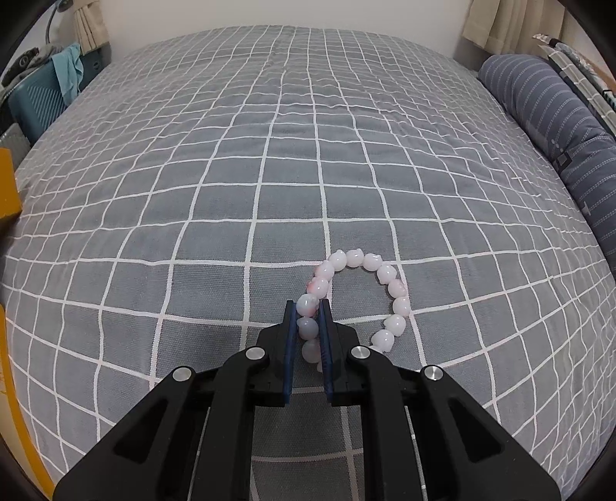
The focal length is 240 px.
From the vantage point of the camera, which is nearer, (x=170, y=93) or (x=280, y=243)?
(x=280, y=243)

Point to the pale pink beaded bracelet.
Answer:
(387, 276)

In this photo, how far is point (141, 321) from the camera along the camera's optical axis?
110 millimetres

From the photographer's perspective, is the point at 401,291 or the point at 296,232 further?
the point at 296,232

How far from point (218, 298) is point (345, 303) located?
0.235 ft

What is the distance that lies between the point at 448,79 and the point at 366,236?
0.721 metres

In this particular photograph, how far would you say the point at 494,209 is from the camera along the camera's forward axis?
0.655ft

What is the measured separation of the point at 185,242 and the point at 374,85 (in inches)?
17.03

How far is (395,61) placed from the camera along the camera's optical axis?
0.467 metres

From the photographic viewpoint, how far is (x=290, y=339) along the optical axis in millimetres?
88

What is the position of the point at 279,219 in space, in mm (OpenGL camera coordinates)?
(-19, 23, -161)

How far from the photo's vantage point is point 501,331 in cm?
12.1

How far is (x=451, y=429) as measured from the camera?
3.9cm

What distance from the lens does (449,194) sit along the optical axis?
7.89 inches

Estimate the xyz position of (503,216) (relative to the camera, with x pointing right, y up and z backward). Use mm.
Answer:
(222, 42, -196)

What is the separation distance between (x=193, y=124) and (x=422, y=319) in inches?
12.27

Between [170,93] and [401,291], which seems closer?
[401,291]

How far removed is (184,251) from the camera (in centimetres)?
14.0
